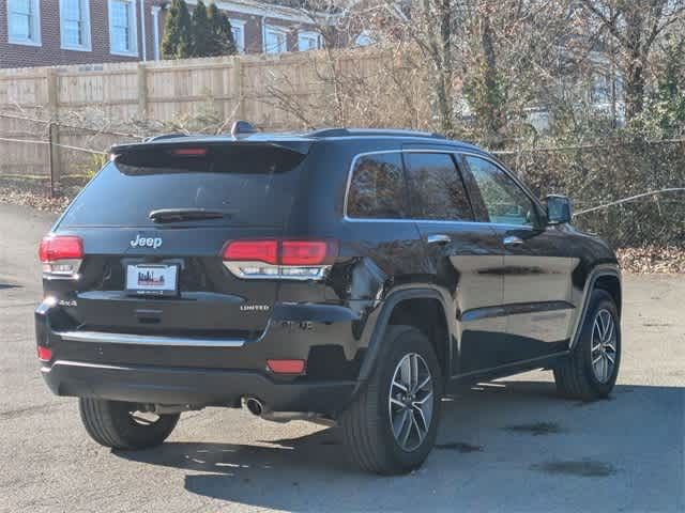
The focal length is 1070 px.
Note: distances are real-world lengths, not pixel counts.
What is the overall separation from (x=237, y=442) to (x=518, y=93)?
1141 cm

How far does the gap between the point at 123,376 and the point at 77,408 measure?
2.30m

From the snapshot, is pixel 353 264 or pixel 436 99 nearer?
pixel 353 264

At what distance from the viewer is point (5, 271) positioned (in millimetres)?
14867

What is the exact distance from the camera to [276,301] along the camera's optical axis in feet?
17.5

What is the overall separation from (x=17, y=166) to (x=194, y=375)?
18820mm

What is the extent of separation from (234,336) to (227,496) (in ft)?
2.92

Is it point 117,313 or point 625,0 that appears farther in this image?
point 625,0

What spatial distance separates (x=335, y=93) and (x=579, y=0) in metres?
4.31

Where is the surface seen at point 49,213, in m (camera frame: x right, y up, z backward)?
(-5.32, 0.79, -19.44)

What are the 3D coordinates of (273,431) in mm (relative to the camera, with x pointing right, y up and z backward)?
(-457, -1159, -7078)

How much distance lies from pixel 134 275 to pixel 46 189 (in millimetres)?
16311

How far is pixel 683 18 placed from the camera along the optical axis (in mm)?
16656

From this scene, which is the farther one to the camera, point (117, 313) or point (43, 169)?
point (43, 169)

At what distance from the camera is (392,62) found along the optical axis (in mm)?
17703

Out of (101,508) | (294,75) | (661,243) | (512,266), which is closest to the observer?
(101,508)

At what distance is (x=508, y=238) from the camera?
7043 millimetres

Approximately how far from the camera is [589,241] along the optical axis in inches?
316

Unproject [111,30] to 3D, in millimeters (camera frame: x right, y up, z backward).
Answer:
(-7458, 7320, -34562)

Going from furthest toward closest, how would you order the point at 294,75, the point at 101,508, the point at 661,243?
the point at 294,75, the point at 661,243, the point at 101,508

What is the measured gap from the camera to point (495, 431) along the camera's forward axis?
7074 mm

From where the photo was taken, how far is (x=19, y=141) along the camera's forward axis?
74.5 feet

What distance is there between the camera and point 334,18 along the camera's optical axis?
765 inches
